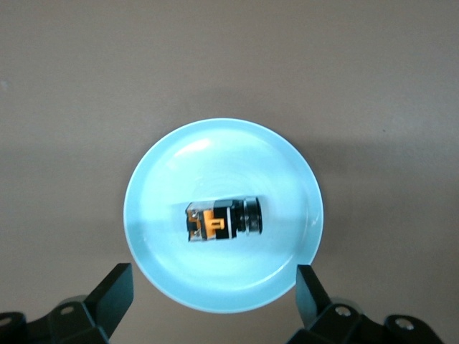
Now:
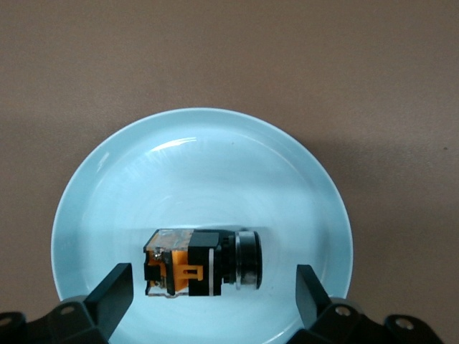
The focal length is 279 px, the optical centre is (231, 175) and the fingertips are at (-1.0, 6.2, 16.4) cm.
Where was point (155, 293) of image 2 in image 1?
[194, 239]
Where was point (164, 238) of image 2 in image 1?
[197, 205]
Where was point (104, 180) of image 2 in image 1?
[153, 172]
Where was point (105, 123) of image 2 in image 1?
[150, 134]
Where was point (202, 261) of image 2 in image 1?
[223, 215]
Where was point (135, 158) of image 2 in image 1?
[172, 155]
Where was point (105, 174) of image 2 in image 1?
[153, 168]
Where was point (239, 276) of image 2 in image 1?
[248, 226]
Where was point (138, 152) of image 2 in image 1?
[174, 151]
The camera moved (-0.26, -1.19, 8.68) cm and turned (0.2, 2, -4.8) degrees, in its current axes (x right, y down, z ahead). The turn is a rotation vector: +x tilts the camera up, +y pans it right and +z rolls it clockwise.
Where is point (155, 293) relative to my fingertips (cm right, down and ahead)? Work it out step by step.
Match in image 1: (194, 239)
Lens distortion: small
With the camera's turn undone = (194, 239) rotated by (-0.2, -2, 4.8) degrees = (179, 237)
Disparity in y = 237 - 293 = -56 px
Pixels from centre = 237 - 175 = 62 px
Depth = (focal length * move down - pixels from centre * move ahead) / disparity = (279 * (-1.19) - 62 * 8.68) / (-56) = (-332.01 - 538.16) / (-56) = -870.17 / (-56) = 15.5 cm
Right of the camera = (x - centre x) * depth / focal length = (155 - 231) * 15.5 / 279 = -4.2 cm
Down from the camera = (y - centre y) * depth / focal length = (293 - 175) * 15.5 / 279 = 6.6 cm
Offset = (right, down, depth) - fingertips = (-4.2, 6.6, 15.5) - (-1.0, 6.2, 16.4) = (-3.2, 0.4, -0.9) cm
Would closing now pinch that exact spot? maybe
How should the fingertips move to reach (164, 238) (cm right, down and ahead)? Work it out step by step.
Match in image 1: (197, 205)
Lens distortion: small
With the camera's turn undone = (197, 205) rotated by (-0.2, -2, 4.8) degrees = (185, 203)
Disparity in y = 203 - 238 = -35 px
Pixels from centre = 203 - 175 = 28 px
Depth = (focal length * move down - pixels from centre * move ahead) / disparity = (279 * (-1.19) - 28 * 8.68) / (-35) = (-332.01 - 243.04) / (-35) = -575.05 / (-35) = 16.4 cm
Right of the camera = (x - centre x) * depth / focal length = (164 - 231) * 16.4 / 279 = -3.9 cm
Down from the camera = (y - centre y) * depth / focal length = (238 - 175) * 16.4 / 279 = 3.7 cm
Offset = (right, down, depth) - fingertips = (-3.9, 3.7, 16.4) - (-1.0, 6.2, 16.4) = (-2.9, -2.5, 0.0) cm
Would closing now pinch that exact spot? no
